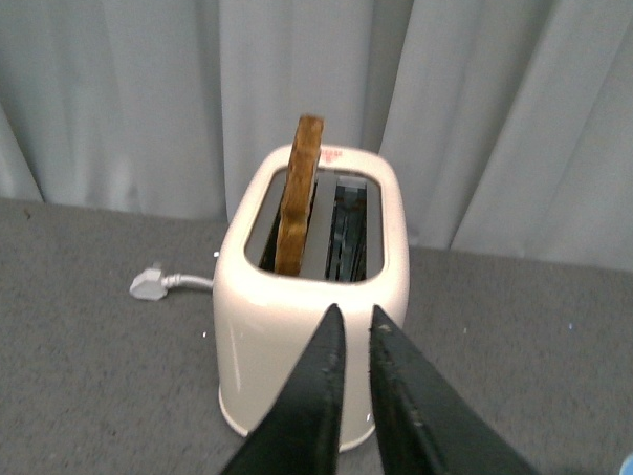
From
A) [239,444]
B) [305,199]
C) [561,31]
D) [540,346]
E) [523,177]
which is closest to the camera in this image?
[305,199]

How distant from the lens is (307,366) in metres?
0.076

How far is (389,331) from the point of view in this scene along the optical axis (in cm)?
8.7

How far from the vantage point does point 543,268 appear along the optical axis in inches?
21.69

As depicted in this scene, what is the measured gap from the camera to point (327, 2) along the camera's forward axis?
16.33 inches

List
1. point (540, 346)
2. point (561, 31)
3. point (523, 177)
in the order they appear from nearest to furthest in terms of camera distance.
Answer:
point (561, 31) → point (540, 346) → point (523, 177)

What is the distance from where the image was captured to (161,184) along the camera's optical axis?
56.6 centimetres

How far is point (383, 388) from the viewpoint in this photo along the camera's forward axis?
3.20 inches

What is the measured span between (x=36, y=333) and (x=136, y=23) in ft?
1.108

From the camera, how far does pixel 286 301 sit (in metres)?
0.240

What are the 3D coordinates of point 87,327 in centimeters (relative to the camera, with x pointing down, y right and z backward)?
(9.1, -23.2, -41.7)

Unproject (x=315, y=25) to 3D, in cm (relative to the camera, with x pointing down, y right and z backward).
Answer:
(-21.7, -0.1, -42.8)

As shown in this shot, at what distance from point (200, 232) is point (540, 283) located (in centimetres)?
44.4

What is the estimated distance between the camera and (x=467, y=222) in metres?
0.539

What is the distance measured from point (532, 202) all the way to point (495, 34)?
0.204 meters

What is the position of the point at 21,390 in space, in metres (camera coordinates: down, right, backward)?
(0.133, -0.256, -0.356)

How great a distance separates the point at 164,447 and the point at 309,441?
0.321m

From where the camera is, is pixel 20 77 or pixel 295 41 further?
pixel 20 77

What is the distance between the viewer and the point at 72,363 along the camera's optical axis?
38.2 centimetres

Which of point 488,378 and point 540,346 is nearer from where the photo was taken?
point 488,378

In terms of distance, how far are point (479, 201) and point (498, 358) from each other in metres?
0.190

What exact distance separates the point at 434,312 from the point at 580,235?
9.35 inches

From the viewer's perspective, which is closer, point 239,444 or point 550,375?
point 239,444
